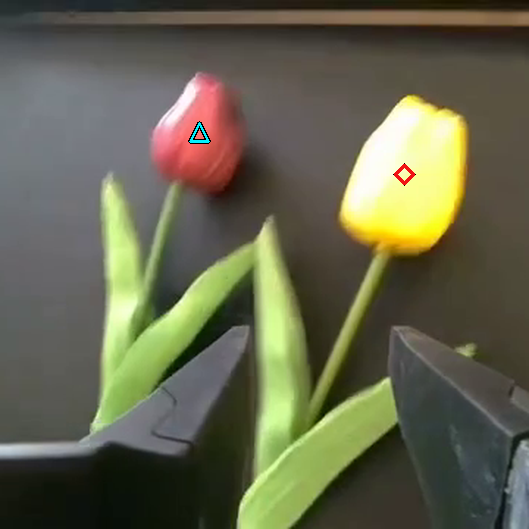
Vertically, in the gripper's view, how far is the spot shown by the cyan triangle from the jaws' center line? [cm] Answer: 3.9 up
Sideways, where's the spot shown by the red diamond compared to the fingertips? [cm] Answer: 2.6 to the right
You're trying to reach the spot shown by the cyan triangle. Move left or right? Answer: left
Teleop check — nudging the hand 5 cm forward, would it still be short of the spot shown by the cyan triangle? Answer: Yes.
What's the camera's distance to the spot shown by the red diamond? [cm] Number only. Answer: 14.9
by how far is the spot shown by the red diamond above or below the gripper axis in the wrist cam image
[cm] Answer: 3.0 up
